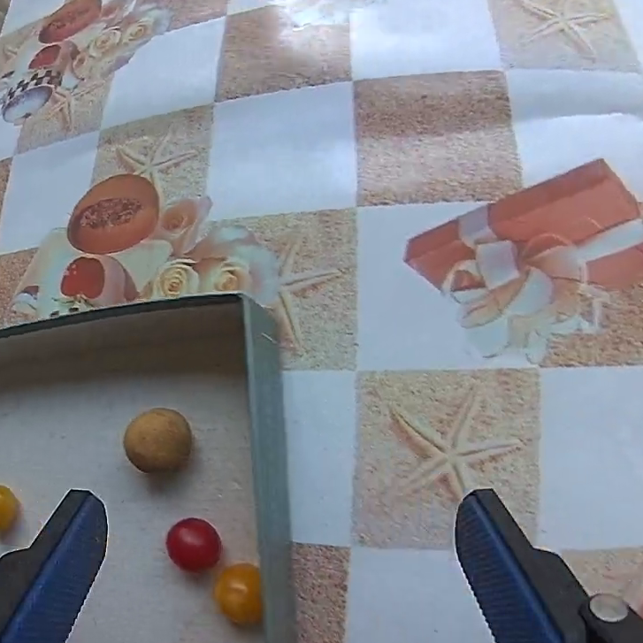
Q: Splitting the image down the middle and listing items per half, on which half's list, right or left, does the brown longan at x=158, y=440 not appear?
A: right
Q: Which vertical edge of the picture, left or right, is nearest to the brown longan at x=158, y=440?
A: left
